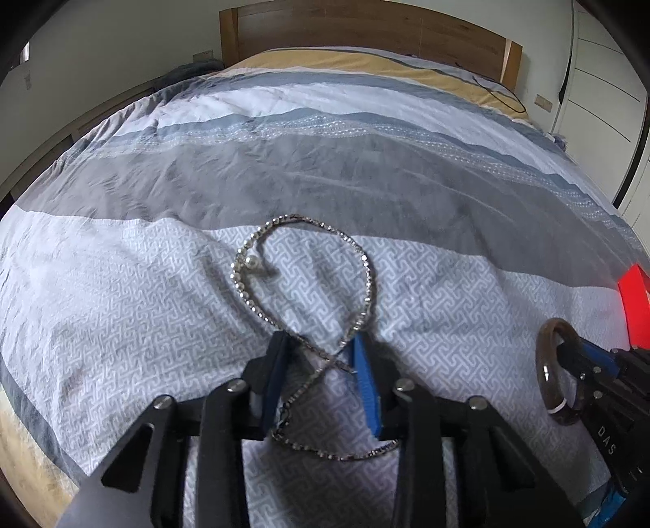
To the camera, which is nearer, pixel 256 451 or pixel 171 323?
pixel 256 451

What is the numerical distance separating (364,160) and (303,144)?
67mm

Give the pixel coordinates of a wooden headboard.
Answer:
(365,32)

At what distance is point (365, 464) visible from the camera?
72 mm

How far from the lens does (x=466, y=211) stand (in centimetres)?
16.1

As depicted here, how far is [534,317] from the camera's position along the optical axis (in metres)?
0.11

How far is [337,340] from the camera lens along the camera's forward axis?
0.11 meters

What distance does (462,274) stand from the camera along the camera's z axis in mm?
127

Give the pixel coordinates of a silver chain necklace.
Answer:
(367, 276)

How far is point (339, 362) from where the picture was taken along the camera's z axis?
0.329ft

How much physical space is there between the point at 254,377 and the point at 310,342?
3.3cm

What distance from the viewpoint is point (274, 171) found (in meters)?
0.19

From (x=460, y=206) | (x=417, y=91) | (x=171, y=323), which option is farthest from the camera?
(x=417, y=91)

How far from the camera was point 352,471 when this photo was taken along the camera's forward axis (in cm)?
7.0

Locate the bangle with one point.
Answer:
(542,365)

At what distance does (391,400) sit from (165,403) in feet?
0.24

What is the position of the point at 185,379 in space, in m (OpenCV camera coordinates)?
(-0.057, 0.045, 0.087)

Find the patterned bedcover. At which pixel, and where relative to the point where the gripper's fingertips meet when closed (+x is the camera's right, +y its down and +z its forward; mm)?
[121,325], offset (-108, -7, -29)

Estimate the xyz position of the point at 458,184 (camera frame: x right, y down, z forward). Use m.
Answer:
(0.122, -0.079, 0.188)

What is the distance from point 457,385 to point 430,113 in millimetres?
470

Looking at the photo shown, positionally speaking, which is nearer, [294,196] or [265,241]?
[265,241]
